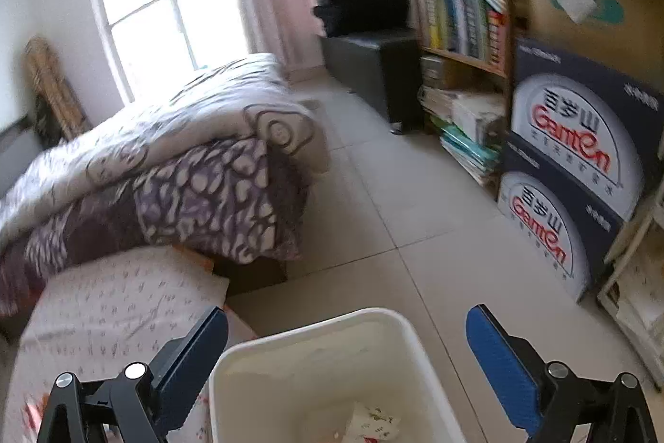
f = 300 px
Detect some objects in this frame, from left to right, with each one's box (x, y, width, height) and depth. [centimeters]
- black leather bench: [322, 29, 101, 104], 92.3 cm
- blue Ganten box: [498, 133, 125, 167], 45.5 cm

